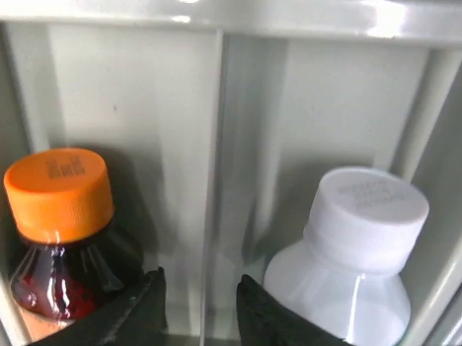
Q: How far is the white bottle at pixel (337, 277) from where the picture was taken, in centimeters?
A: 10.0 cm
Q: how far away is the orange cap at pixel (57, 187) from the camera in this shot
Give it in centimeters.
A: 9.6 cm
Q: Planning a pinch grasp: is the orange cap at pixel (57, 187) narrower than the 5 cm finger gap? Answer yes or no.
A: yes
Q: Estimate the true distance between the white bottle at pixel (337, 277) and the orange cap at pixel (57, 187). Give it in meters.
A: 0.074 m
